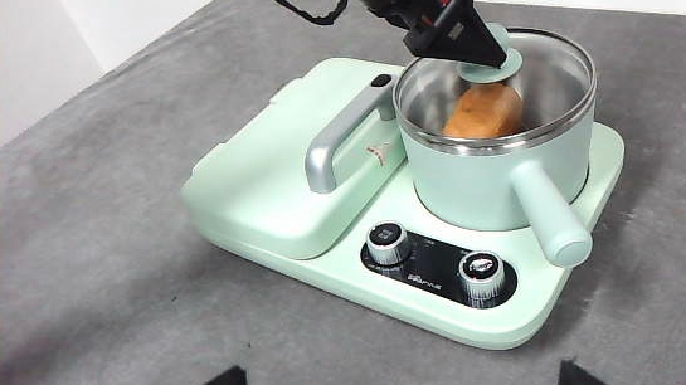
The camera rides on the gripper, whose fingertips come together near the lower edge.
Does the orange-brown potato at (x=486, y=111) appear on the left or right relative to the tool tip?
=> Should be right.
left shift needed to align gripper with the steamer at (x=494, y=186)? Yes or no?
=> No.
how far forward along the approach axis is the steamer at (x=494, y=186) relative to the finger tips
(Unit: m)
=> 0.310 m along the approach axis.
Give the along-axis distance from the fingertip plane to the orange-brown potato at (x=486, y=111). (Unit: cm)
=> I'd say 34.2 cm.
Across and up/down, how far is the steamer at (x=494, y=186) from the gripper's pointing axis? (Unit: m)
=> Move the gripper 0.069 m right and 0.040 m down.
